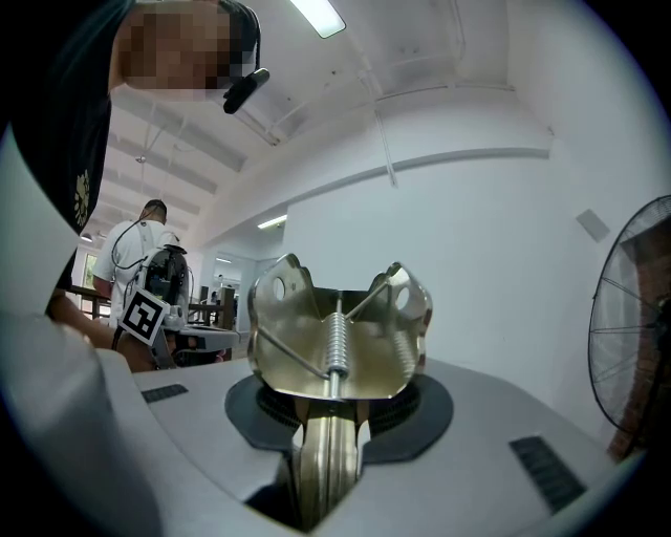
The surface at (337, 275) and the surface at (283, 177): distance?
The segment joining the surface at (337, 275) and the surface at (283, 177) has a length of 1.41m.

What's the camera depth reading for the surface at (277, 179)?
Looking through the camera, the surface at (277, 179) is about 1.73m away.

Tell me the distance from the viewpoint to the surface at (308, 135).
Relative to the camera, the surface at (308, 135) sits at a depth of 1.63m.

Estimate the true distance between the surface at (308, 135) and the surface at (439, 320).
The actual distance between the surface at (308, 135) and the surface at (439, 320) is close to 2.32m.

whats closer to the camera the surface at (283, 177) or the surface at (439, 320)
Between the surface at (439, 320) and the surface at (283, 177), the nearer to the camera turns out to be the surface at (439, 320).

The surface at (337, 275) closer than 2m to the lens?
yes

Estimate how far from the lens the surface at (342, 187) is.
From where the picture was taken, the surface at (342, 187) is about 1.23m away.

I want to know how far the surface at (338, 213) is from the camera.
Looking through the camera, the surface at (338, 213) is about 1.19m away.

